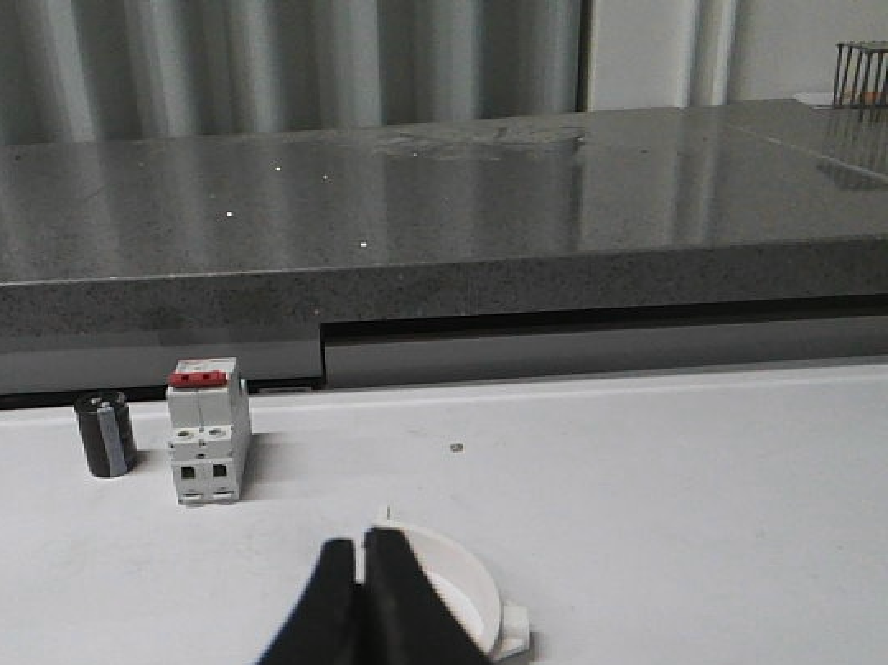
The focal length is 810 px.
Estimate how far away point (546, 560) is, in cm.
40.2
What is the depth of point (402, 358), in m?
0.573
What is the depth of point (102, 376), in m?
0.576
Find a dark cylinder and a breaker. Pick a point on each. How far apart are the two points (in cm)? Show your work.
Dark cylinder: at (106, 435), depth ≈ 47.7 cm
Breaker: at (208, 432), depth ≈ 45.1 cm
Offset in the image plane ≈ 6.4 cm
Depth offset = 47.7 - 45.1 = 2.6 cm
Total distance = √(offset in the image plane² + depth offset²) = √(6.4² + 2.6²) = 6.9 cm
